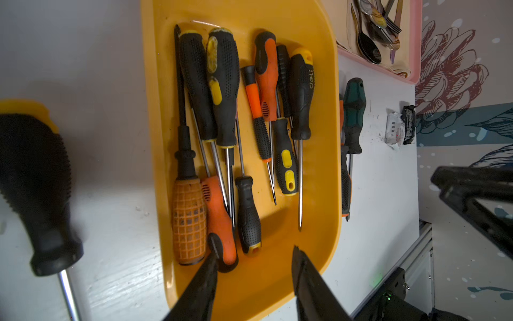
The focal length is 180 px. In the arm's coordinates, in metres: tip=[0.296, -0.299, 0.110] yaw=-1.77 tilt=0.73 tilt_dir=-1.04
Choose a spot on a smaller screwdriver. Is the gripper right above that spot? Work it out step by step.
Smaller screwdriver: pixel (248, 220)
Where the gripper would land: (208, 218)
Error right in the picture ~ 0.039 m
Error up in the picture ~ -0.007 m
Picture right, in the arm's axes = (cos(yaw), sin(yaw)) = (cos(-1.77), sin(-1.77)) = (-0.198, -0.980)
Picture up, in the arm's axes = (-sin(yaw), cos(yaw)) = (0.980, -0.198)
Move = error right * picture right + error up * picture up = 0.039 * (-0.198, -0.980) + (-0.007) * (0.980, -0.198) = (-0.015, -0.037) m
Target = tip + move = (0.296, -0.299) + (-0.015, -0.037) = (0.281, -0.336) m
Distance to move = sqrt((-0.015)**2 + (-0.037)**2) = 0.040 m
Lined up (within 0.02 m)? 0.040 >= 0.02, so no
